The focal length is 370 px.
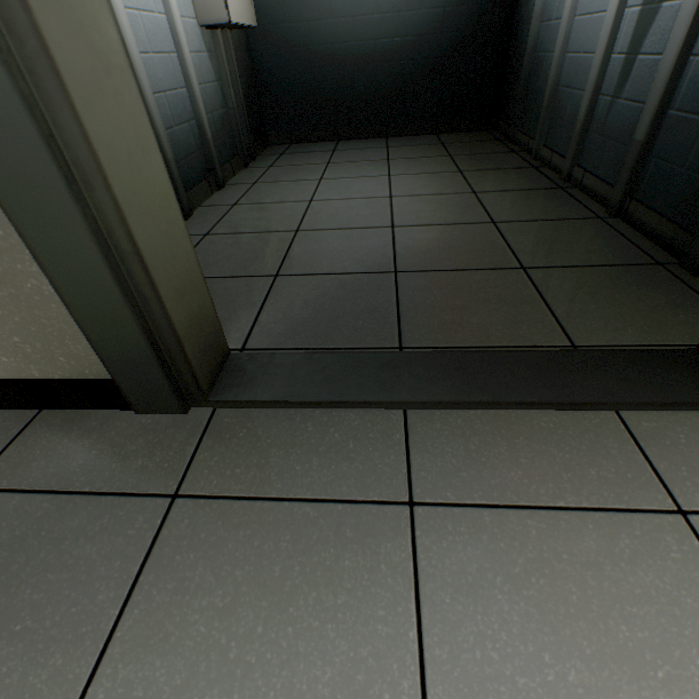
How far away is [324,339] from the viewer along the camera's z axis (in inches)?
46.5

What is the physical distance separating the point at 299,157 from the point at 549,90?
201cm

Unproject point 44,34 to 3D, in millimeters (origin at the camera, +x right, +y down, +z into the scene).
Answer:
(-422, -434, 510)

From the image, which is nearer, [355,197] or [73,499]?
[73,499]

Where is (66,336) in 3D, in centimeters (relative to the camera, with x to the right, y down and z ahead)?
(-67, -3, 86)

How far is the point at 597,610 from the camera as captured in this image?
1.89ft

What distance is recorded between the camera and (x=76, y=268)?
2.32 ft

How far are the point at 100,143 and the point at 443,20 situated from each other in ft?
12.7

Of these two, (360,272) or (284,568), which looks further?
(360,272)

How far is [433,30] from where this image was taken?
3304 millimetres

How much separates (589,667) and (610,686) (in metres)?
0.03

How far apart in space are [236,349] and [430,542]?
2.62ft

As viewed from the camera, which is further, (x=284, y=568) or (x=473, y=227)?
(x=473, y=227)

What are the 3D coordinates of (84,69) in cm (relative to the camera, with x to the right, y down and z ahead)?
(-42, -44, 58)

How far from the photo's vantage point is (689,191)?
1.40 m

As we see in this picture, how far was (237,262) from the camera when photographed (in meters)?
1.68

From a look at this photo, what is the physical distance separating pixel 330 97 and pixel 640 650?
433 cm

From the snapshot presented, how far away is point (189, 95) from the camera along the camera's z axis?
7.62 ft

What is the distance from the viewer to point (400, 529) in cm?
69

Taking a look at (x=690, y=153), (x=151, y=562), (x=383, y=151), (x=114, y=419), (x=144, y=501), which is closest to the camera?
(x=151, y=562)

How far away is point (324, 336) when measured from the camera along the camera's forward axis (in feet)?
3.91

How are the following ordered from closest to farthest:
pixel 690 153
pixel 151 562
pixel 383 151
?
pixel 151 562, pixel 690 153, pixel 383 151

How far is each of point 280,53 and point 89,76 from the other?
371cm
